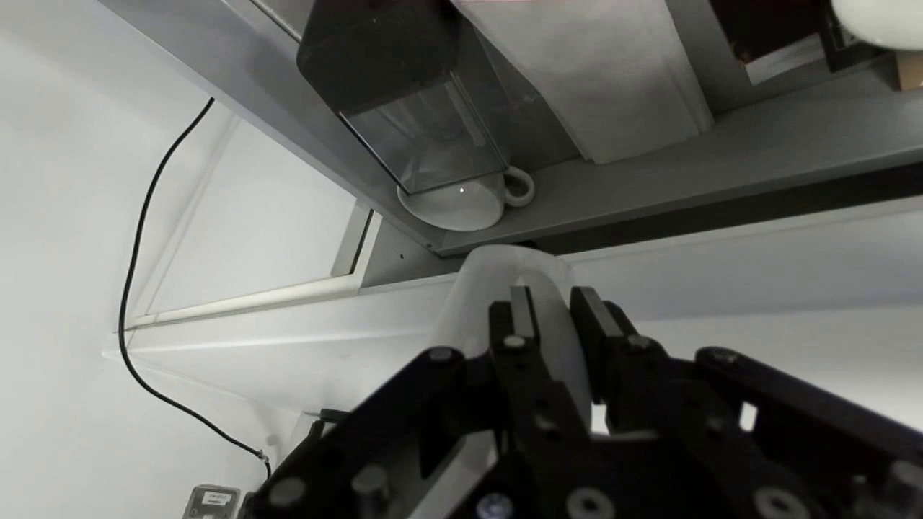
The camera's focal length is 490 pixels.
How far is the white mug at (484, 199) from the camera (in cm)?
47.0
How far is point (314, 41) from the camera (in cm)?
28.5
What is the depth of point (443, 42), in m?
0.281
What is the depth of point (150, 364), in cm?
77.6
